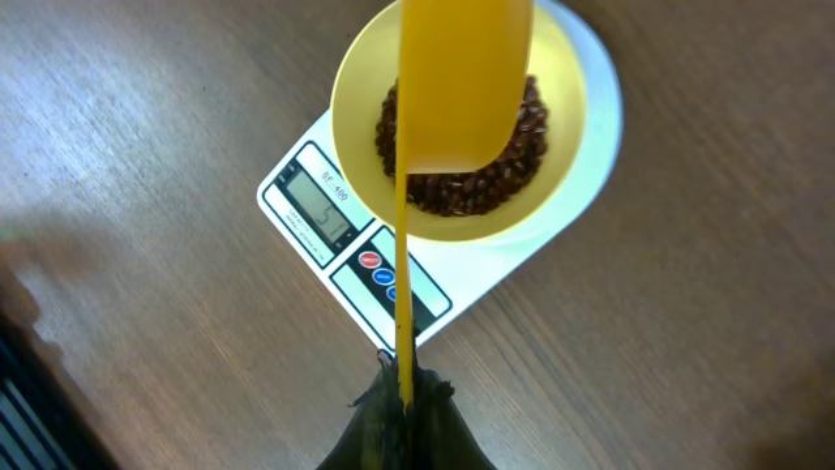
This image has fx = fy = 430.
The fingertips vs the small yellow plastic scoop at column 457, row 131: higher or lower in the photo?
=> lower
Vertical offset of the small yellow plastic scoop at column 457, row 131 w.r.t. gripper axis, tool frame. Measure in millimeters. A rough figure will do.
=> 52 mm up
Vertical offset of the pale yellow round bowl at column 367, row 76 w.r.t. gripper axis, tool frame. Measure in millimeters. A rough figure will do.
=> 55 mm up
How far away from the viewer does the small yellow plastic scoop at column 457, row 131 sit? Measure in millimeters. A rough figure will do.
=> approximately 100 mm
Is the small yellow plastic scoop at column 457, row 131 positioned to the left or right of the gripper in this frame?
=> right
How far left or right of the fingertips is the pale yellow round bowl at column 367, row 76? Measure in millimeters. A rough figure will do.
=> 25 mm left
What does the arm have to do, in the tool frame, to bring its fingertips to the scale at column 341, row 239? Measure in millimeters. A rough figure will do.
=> 49 mm left, then 48 mm down, then 181 mm forward
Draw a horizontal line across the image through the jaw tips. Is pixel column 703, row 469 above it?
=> no
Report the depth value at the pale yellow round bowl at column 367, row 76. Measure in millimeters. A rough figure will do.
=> approximately 218 mm
